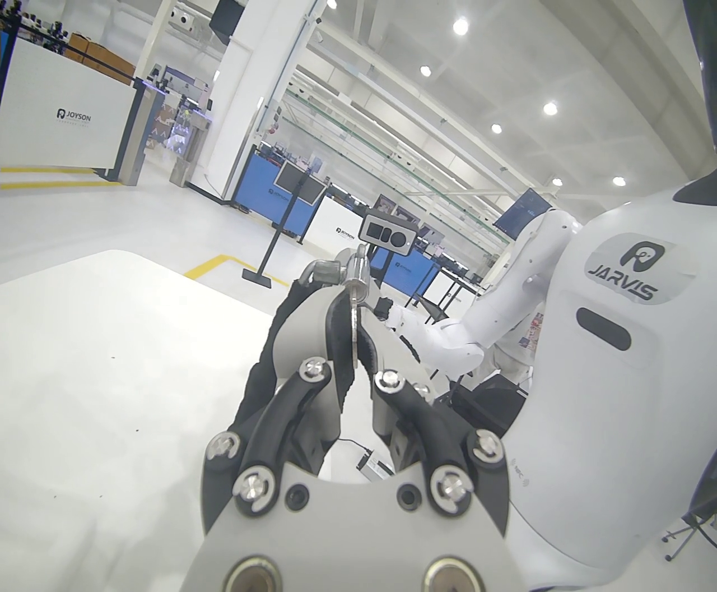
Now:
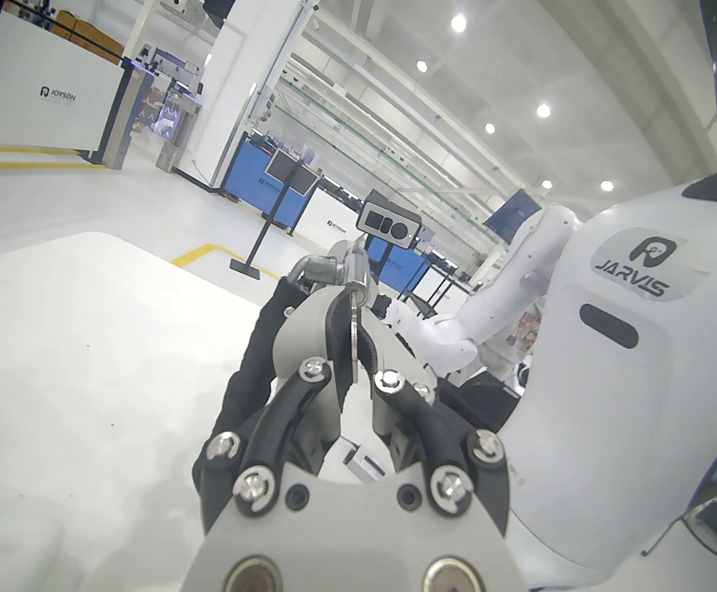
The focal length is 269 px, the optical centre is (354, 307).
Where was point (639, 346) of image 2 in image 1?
[632, 348]
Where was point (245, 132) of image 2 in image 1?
[254, 145]
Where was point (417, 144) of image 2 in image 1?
[424, 148]
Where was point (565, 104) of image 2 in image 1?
[572, 101]
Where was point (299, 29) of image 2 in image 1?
[304, 42]
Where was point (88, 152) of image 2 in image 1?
[105, 170]
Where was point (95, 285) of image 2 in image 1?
[118, 300]
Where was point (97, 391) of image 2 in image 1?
[122, 398]
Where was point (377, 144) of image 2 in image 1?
[383, 150]
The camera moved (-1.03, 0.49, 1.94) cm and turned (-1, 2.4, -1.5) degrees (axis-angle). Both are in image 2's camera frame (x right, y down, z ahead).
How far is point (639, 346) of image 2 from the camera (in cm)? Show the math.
In image 1: (632, 348)
Lens distortion: too large to triangulate
Depth by eye ≈ 22.7 cm
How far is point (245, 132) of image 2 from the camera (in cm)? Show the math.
In image 1: (254, 145)
Lens distortion: small
Corrected for the turn = (254, 145) rotated by (1, -2.4, 1.5) degrees = (244, 133)
Disparity in x = 244 − 245 = -1 px, too small to triangulate
Depth by eye ≈ 373.6 cm
